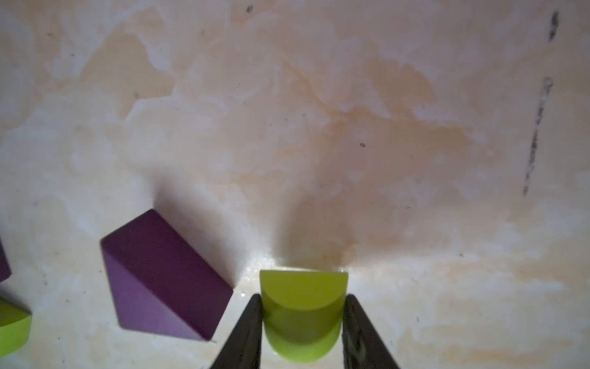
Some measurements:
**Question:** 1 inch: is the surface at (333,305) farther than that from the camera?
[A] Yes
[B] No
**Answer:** A

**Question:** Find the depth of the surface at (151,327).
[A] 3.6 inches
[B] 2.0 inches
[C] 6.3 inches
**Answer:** A

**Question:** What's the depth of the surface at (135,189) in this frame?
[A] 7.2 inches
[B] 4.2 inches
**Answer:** B

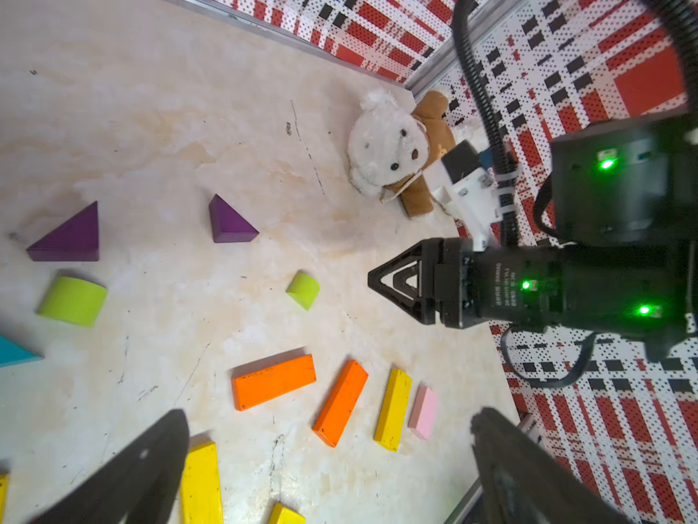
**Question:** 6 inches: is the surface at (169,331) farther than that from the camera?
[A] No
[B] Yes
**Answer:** B

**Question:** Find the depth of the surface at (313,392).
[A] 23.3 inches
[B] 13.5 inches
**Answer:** B

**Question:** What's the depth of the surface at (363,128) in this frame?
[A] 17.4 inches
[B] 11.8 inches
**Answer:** A

